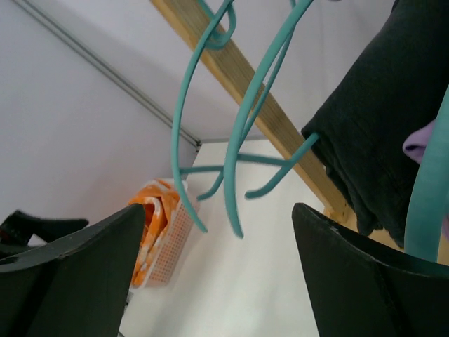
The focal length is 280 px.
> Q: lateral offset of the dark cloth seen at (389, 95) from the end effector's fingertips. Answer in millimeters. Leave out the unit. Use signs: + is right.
137
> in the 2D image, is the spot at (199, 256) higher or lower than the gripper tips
lower
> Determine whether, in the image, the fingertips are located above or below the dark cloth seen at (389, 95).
below
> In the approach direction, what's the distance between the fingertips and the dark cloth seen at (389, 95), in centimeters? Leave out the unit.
10.8
